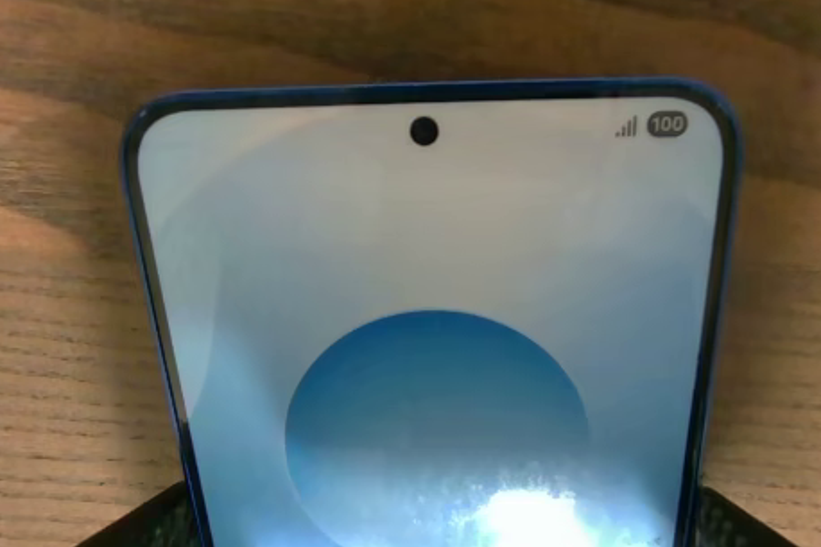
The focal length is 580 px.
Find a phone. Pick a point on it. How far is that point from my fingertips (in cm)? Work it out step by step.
Where the fingertips would meet: pixel (442, 517), depth ≈ 9.5 cm
Phone: pixel (434, 248), depth ≈ 7.7 cm
Ahead = object depth - fingertip depth = 7.7 - 9.5 = -1.8 cm
Right of the fingertips ≈ -0.1 cm
Down from the fingertips ≈ -4.2 cm
Distance = √(ahead² + right² + down²) = √((-1.8)² + (-0.1)² + (-4.2)²) = 4.6 cm
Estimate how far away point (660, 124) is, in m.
0.074
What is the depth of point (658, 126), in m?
0.074
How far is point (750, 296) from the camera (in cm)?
8.7
